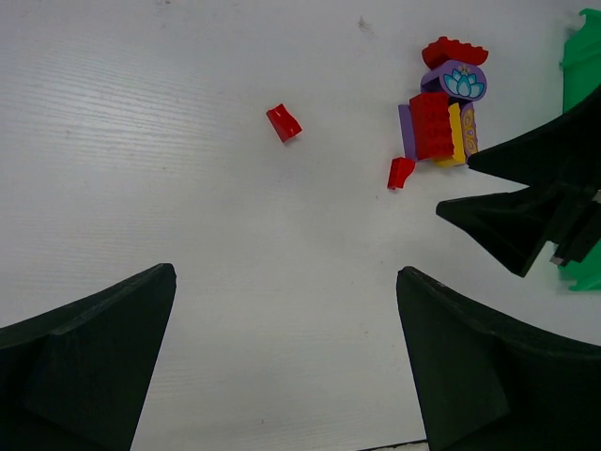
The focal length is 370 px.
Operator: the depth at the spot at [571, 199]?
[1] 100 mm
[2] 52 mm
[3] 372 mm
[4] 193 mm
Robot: 4
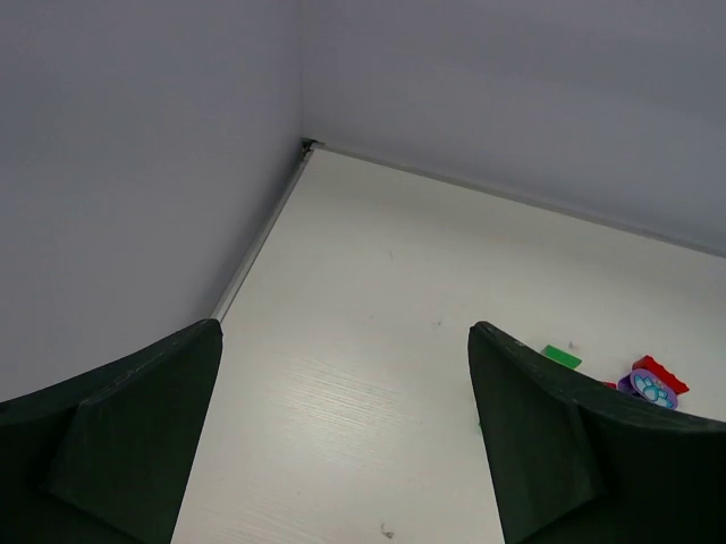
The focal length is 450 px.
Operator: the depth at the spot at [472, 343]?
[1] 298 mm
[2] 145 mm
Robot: 2
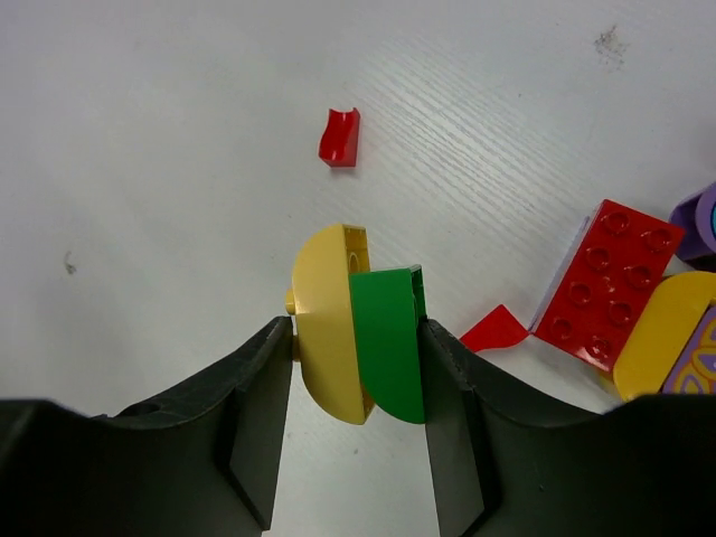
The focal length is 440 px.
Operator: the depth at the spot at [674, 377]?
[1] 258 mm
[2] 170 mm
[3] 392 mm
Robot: 2
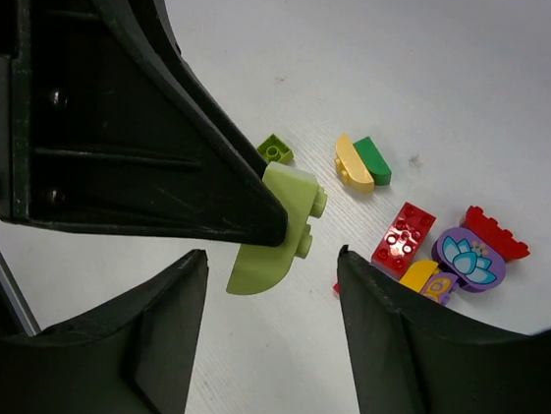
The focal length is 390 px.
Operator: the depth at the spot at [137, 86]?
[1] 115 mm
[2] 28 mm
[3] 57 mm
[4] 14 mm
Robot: 1
